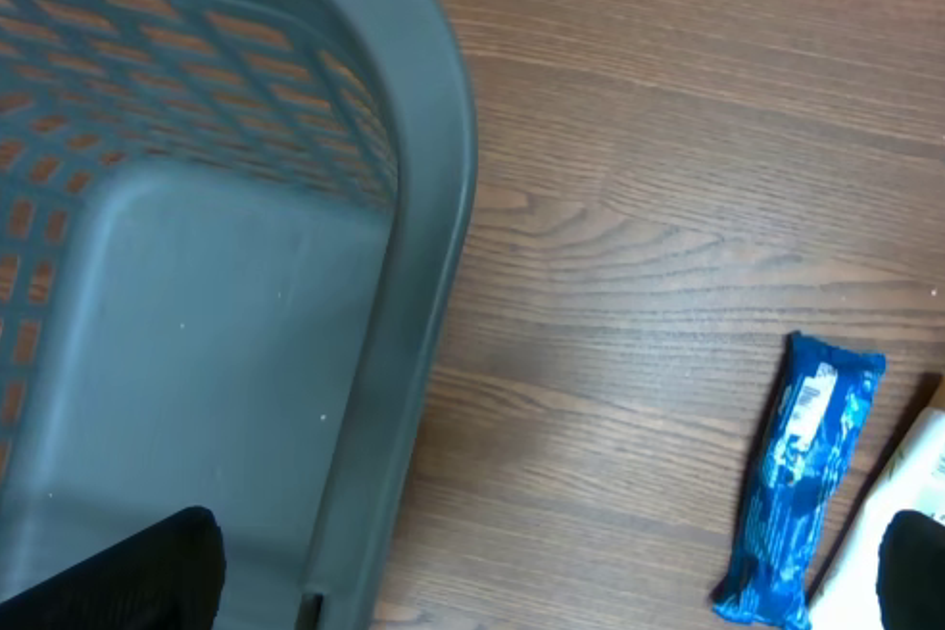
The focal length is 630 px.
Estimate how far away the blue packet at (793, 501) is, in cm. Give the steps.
True span: about 17.9 cm
Opposite edges: (759, 621), (838, 348)
Span in the image = sqrt((838 - 759)^2 + (621 - 348)^2) = 284 px
Distance = focal length * true span / span in the image = 630 * 17.9 / 284 = 39.7 cm
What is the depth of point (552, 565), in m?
0.41
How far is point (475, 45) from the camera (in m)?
0.42
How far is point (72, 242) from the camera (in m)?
0.39
